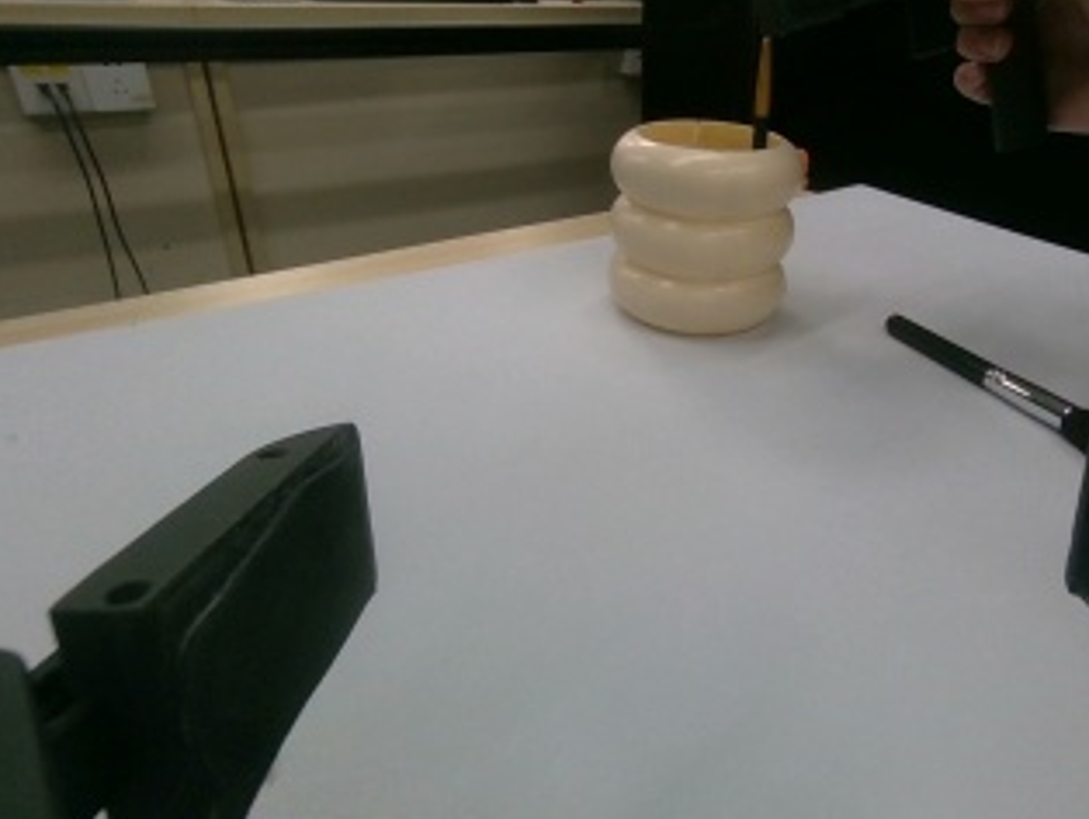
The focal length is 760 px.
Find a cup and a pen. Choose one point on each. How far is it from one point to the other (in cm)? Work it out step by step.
Cup: pixel (698, 213), depth ≈ 37.8 cm
Pen: pixel (1031, 400), depth ≈ 35.8 cm
Offset in the image plane ≈ 18.4 cm
Depth offset = 37.8 − 35.8 = 2.0 cm
Total distance = √(offset in the image plane² + depth offset²) = √(18.4² + 2.0²) = 18.5 cm
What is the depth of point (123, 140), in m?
1.251
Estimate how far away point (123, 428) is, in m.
0.314
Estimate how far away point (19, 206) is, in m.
1.189
